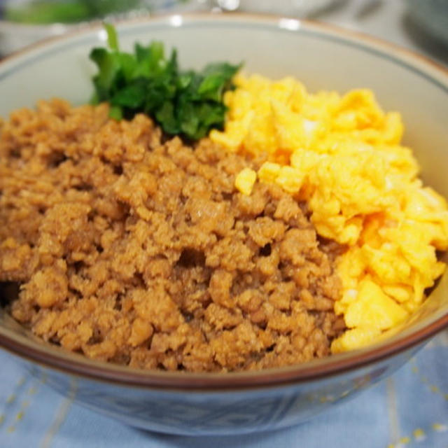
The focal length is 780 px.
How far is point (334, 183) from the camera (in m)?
0.222
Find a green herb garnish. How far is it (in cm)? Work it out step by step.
Position in the image: (160, 88)
Edges: (90, 57), (225, 109)
Size in the image = √((225 - 90)² + (109 - 57)²) = 145 px
Physical size ≈ 4.8 cm
Distance = focal length × physical size / size in the image = 780 × 4.8 / 145 = 25.8 cm
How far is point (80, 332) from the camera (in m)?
0.206
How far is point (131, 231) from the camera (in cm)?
22.1
